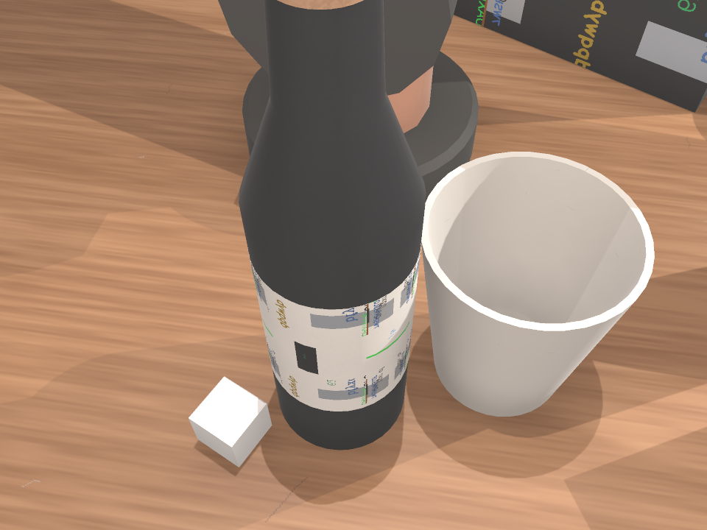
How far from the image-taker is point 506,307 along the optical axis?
362mm

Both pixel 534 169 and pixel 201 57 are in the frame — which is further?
pixel 201 57

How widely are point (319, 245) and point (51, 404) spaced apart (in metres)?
0.198

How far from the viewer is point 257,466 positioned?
31.8cm

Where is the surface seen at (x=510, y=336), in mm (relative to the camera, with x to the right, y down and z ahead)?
(56, 25, 255)

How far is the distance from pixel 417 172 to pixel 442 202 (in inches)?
2.77

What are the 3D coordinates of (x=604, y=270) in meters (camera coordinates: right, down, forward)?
(0.105, 0.002, 0.300)

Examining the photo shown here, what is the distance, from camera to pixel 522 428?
12.90 inches

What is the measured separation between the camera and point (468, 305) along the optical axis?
252mm

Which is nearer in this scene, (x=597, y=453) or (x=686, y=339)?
(x=597, y=453)

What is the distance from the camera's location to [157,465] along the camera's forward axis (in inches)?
12.54

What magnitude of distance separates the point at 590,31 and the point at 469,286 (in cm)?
22.0

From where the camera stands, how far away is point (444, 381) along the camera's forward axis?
0.335m

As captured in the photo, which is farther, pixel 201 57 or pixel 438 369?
pixel 201 57

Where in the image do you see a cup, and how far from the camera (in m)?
(526, 269), 0.340 m

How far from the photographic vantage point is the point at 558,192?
0.304 meters

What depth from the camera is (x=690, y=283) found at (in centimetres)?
37.5

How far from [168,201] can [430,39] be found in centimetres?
18.6
